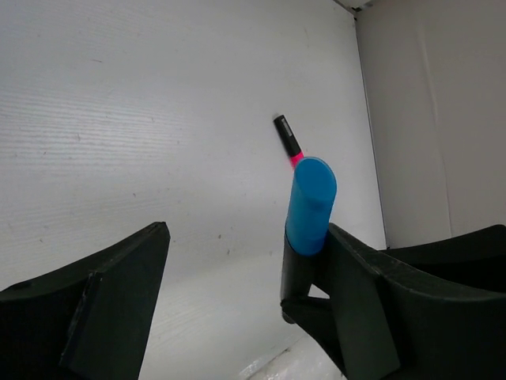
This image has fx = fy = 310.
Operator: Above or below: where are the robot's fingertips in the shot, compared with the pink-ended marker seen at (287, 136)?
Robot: Below.
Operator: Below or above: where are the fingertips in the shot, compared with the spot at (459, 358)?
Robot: Above.
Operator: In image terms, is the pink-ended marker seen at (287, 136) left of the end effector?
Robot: No.
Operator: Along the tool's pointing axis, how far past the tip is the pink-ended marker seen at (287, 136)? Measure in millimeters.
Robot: 334
